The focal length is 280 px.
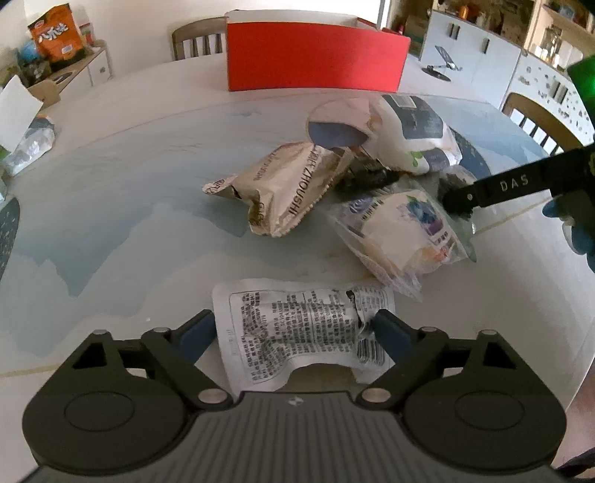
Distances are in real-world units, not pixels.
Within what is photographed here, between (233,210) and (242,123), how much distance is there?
0.142 meters

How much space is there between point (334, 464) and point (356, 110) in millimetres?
379

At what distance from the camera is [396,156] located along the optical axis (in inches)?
8.87

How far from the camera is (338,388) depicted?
0.136m

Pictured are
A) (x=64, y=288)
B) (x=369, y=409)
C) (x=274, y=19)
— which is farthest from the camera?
(x=274, y=19)

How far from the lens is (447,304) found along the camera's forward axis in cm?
17.3

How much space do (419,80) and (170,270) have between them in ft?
1.978

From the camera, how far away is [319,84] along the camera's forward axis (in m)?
0.372

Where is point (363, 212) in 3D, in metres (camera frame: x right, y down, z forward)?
(0.041, -0.020, 0.162)

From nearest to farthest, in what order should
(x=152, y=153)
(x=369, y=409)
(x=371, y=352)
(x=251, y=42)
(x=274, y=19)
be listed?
(x=369, y=409), (x=371, y=352), (x=152, y=153), (x=251, y=42), (x=274, y=19)

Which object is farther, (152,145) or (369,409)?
(152,145)

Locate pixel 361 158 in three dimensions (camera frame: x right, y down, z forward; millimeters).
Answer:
(52, -70, 208)

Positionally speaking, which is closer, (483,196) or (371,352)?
(371,352)

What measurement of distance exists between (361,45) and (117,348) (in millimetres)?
441

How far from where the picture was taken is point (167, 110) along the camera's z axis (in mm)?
318

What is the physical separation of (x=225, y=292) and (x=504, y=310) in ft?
0.679

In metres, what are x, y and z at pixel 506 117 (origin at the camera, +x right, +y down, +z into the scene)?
(0.494, -0.303, 0.456)

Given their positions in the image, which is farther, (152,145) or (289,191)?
(152,145)

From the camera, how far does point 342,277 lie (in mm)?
181

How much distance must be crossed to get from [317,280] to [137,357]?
12.2 centimetres

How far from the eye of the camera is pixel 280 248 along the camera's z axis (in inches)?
7.59

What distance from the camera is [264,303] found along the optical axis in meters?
0.148

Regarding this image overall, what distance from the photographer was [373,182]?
20.6 centimetres
